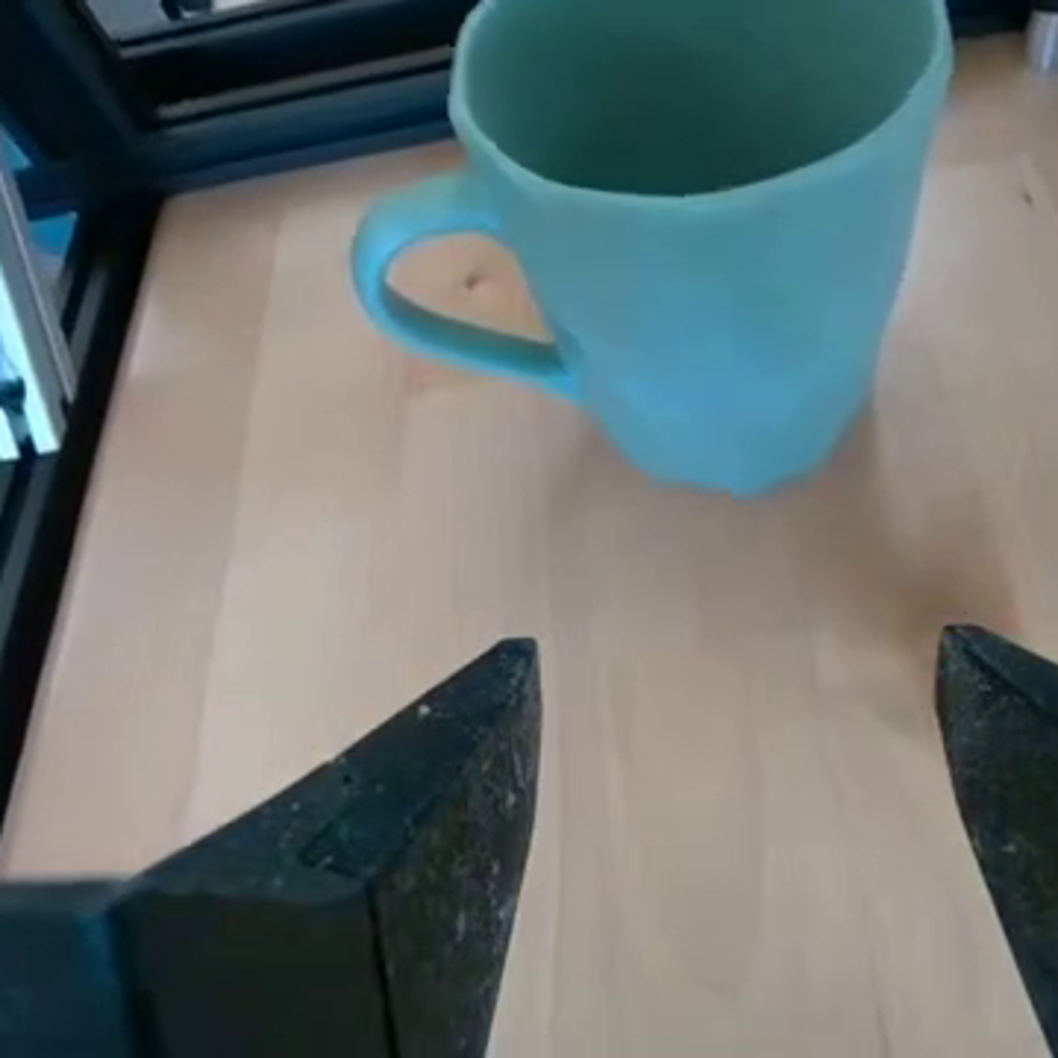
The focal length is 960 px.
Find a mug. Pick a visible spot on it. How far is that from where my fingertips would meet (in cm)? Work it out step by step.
Where the fingertips would meet: at (726, 693), depth ≈ 10.9 cm
Mug: at (697, 239), depth ≈ 15.7 cm
Forward = object depth - fingertip depth = 15.7 - 10.9 = 4.8 cm
Right of the fingertips ≈ 0.0 cm
Down from the fingertips ≈ -6.7 cm
Straight-line distance = √(forward² + right² + down²) = √(4.8² + 0.0² + (-6.7)²) = 8.2 cm
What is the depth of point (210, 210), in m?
0.322
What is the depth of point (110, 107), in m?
0.303
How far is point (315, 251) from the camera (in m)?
0.302
